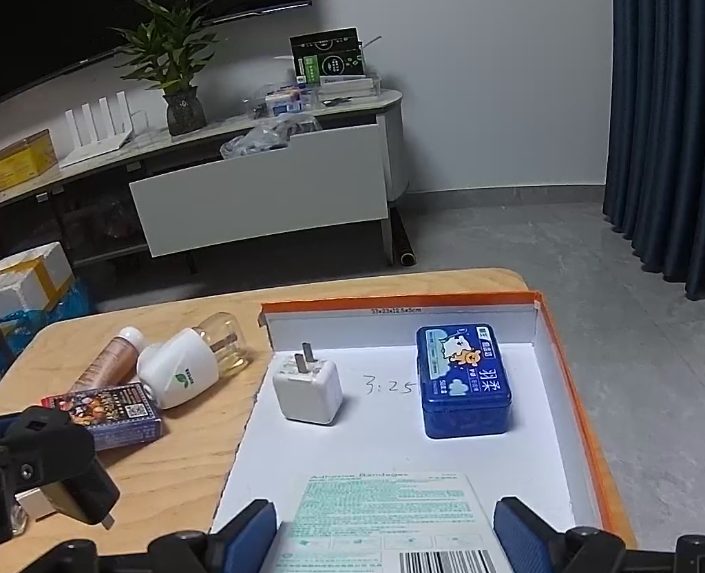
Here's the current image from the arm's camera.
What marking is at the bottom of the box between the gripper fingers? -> It has a black-and-white barcode printed on it.
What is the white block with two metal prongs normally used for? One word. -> Charging
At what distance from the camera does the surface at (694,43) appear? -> 36.0 inches
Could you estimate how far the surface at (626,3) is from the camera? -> 45.9 inches
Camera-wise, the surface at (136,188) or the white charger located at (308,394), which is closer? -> The white charger located at (308,394)
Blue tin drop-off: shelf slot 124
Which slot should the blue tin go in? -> Shelf slot 124
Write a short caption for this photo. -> A robot gripper holds a bandage box over a shallow white tray on a wooden table in a living room.
